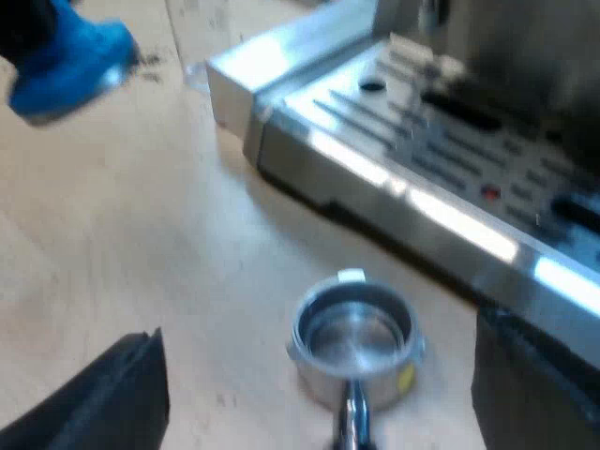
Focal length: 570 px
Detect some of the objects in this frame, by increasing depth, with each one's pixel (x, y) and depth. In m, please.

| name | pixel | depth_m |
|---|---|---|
| metal portafilter | [356, 345] | 0.290 |
| silver espresso machine | [464, 133] | 0.343 |

